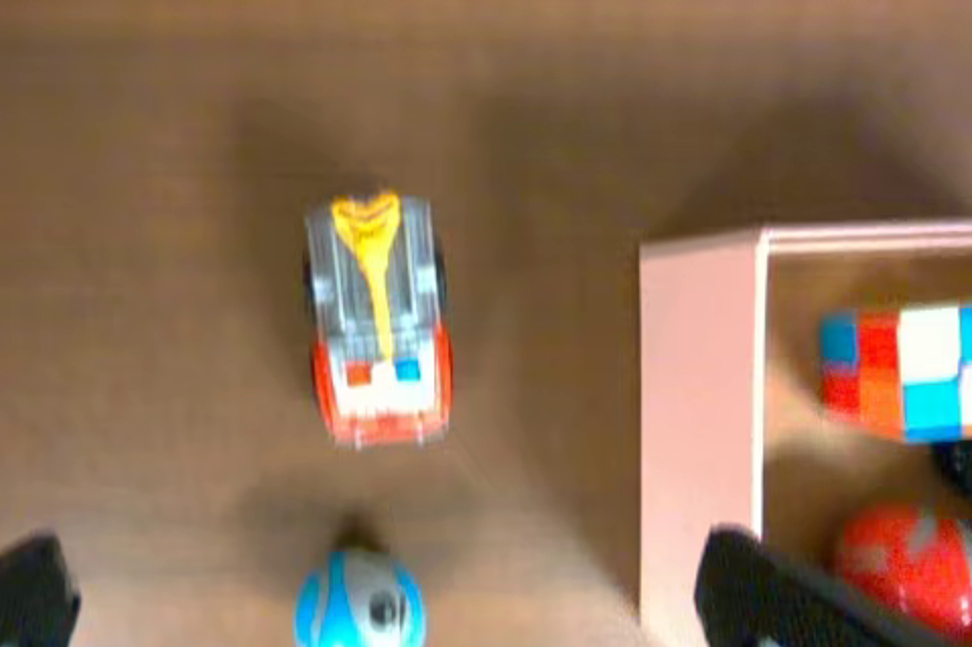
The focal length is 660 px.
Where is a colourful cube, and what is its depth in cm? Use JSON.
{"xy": [920, 362], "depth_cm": 27.5}
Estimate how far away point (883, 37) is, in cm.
32.1
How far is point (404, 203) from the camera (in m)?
0.249
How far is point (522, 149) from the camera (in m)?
0.321
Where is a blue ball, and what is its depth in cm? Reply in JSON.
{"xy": [360, 609], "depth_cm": 27.6}
